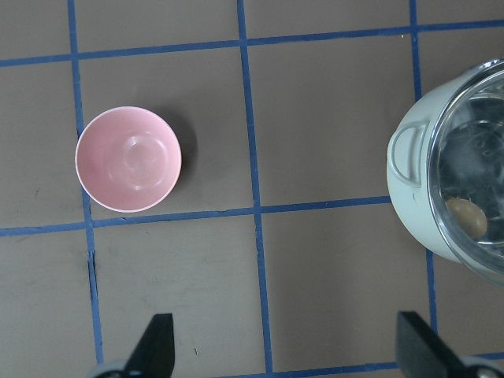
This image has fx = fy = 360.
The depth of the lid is 48.4 cm.
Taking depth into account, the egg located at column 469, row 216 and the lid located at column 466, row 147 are 10.1 cm apart.
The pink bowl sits 51.2 cm from the camera.
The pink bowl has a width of 13.3 cm.
